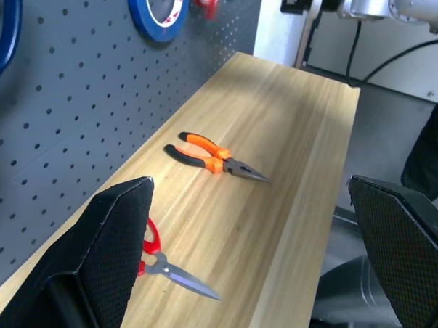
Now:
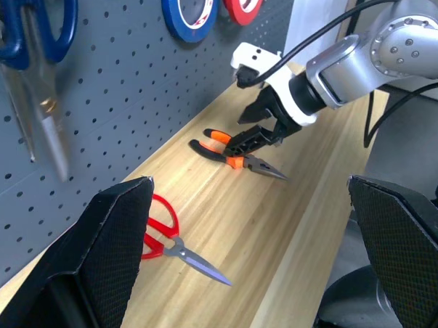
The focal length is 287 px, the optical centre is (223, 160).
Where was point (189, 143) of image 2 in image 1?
[164, 148]
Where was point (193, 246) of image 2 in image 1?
[177, 260]
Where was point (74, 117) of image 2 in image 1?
[33, 129]
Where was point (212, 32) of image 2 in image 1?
[183, 30]
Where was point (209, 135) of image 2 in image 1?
[185, 139]
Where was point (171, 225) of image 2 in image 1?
[151, 239]
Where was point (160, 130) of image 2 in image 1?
[132, 137]
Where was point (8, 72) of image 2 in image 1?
out of view
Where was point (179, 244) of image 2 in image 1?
[162, 259]
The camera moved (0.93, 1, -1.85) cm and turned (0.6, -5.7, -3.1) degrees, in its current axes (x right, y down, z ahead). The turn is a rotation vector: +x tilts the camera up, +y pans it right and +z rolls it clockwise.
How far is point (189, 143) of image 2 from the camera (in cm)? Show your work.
Match in image 1: (164, 148)
Lens distortion: small
Corrected for the turn = (164, 148) rotated by (-0.6, 5.7, 3.1) degrees = (194, 149)
Shift in y = 149 − 143 = 6 px, too small to triangulate
Estimated depth ≈ 43.1 cm
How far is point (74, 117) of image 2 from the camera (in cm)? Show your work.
Match in image 1: (33, 129)
Lens distortion: small
Corrected for the turn = (33, 129) rotated by (-0.6, 5.7, 3.1) degrees = (74, 125)
Shift in y = 125 − 117 = 8 px, too small to triangulate
Estimated depth ≈ 27.7 cm
